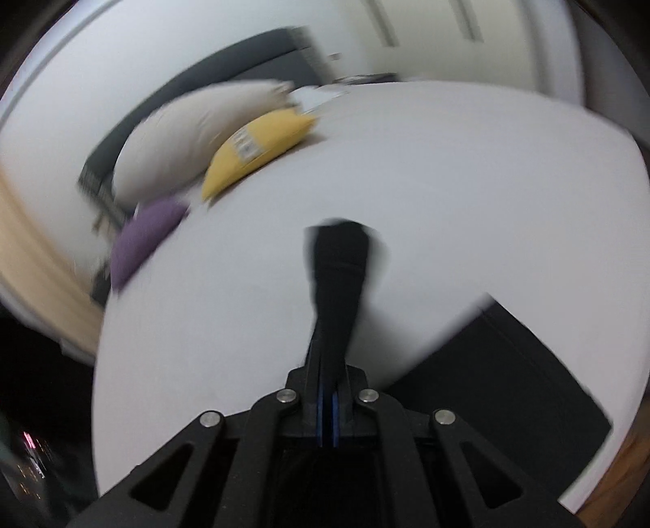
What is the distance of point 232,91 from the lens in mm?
760

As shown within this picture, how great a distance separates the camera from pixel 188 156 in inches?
33.30

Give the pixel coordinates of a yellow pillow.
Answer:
(259,150)

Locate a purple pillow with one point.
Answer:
(142,243)

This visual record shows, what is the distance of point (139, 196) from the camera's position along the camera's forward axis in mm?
897

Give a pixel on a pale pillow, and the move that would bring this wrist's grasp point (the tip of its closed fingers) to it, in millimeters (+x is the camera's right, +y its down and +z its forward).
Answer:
(195, 134), offset (-519, -627, 664)

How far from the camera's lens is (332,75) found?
5.150ft

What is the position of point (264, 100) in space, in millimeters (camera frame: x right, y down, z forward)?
(-236, -717, 791)

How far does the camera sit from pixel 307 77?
1448 millimetres

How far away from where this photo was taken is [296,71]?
1.39m

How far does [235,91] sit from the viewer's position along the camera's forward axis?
0.76 metres

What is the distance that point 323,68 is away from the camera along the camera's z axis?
149.9 centimetres
